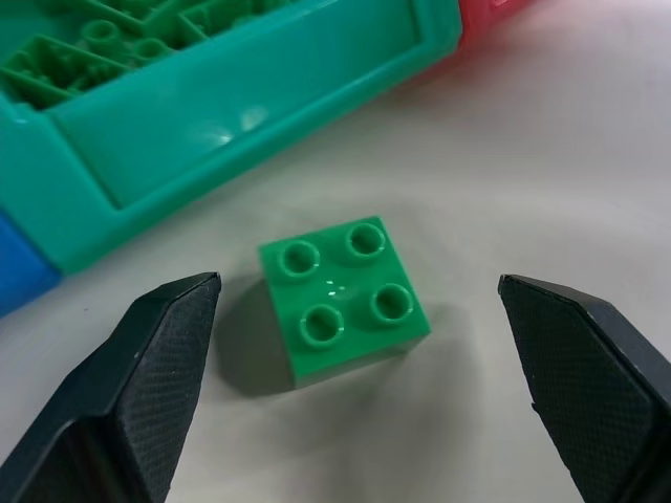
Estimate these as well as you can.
[request] Which of the two, the spot at [459, 35] or the green studded block at [340, 296], is further from the camera? Answer in JSON.
[reply] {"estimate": "spot at [459, 35]"}
[request] Which of the two, the spot at [116, 158] or the spot at [458, 335], is further from the camera? Answer in JSON.
[reply] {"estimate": "spot at [458, 335]"}
[request] Compute the norm of the vector from the green studded block at [340, 296] to the spot at [116, 158]. [m] Answer in JSON.
[reply] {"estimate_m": 0.059}
